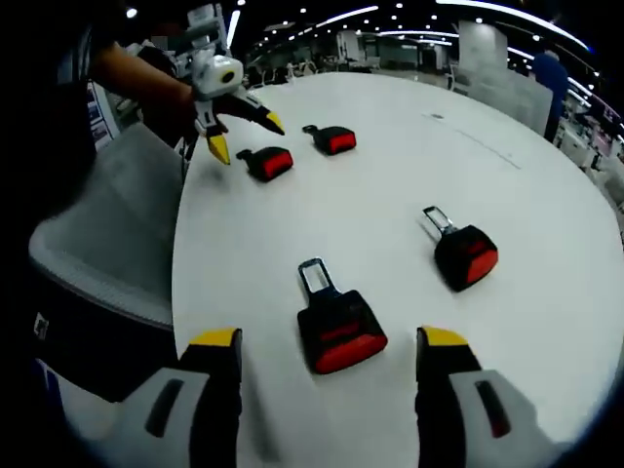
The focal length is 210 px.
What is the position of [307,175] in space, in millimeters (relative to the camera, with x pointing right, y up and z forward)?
(-15, 86, 269)

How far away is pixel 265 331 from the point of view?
146mm

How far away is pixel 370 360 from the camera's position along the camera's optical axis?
12.2 cm

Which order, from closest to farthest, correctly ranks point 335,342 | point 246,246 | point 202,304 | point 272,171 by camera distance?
1. point 335,342
2. point 202,304
3. point 246,246
4. point 272,171

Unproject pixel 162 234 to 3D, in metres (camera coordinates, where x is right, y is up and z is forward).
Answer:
(-0.241, 0.008, 0.250)

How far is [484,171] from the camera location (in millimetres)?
237

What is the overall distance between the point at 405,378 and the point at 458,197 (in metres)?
0.21

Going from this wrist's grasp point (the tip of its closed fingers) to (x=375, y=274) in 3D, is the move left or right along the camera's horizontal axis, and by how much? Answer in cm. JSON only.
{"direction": "right", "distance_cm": 4.3}

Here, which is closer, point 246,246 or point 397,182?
point 246,246

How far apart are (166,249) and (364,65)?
6231mm

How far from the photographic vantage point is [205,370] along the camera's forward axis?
6.1 cm

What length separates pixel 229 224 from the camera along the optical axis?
23.0cm

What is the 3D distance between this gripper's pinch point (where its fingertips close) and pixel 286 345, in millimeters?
35

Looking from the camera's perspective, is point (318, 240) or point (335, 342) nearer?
point (335, 342)

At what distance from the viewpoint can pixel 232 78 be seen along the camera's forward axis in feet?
0.74

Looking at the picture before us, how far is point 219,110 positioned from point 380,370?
42.1cm

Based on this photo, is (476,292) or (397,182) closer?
(476,292)

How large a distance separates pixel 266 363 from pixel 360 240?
133mm

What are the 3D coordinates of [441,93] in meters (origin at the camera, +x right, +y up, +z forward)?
(0.569, 0.683, 0.648)

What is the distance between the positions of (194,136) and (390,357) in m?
1.24

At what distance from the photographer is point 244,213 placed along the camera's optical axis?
24.0 cm

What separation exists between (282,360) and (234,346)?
0.06m

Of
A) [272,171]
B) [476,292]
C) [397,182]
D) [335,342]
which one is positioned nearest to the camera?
[335,342]

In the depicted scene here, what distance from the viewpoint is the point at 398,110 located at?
435mm

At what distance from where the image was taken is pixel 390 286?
0.510 ft

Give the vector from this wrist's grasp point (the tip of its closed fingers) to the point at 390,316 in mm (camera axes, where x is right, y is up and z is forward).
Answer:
(49, 5, 15)

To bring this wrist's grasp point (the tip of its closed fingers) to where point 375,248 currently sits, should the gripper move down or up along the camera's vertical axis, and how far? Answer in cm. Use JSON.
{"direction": "up", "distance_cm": 5.4}
